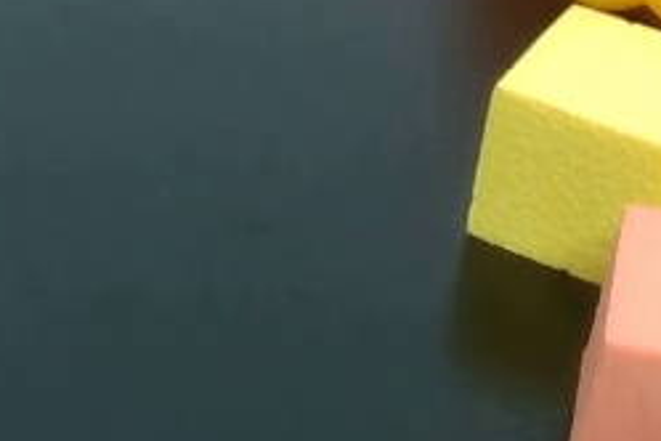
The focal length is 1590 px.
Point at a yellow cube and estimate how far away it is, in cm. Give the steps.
Location: (614, 112)
Edge pixels: (561, 268), (638, 28)
Size in the image = √((638 − 561)² + (268 − 28)²) = 252 px
Actual size ≈ 4.6 cm
Distance from the camera = focal length × actual size / size in the image = 1590 × 4.6 / 252 = 29.0 cm
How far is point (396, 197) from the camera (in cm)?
30.5
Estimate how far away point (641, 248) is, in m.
0.243
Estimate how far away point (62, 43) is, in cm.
34.9
